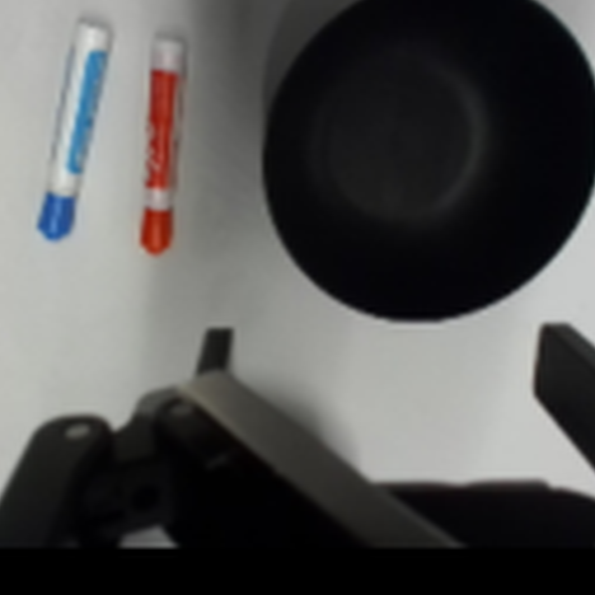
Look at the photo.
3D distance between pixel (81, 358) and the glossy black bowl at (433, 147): 259 mm
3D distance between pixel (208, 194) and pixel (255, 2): 111 mm
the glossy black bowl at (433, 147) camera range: 339 mm
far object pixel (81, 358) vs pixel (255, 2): Pixel (81, 358)
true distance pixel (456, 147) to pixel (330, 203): 83 mm
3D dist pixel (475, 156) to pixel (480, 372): 155 mm
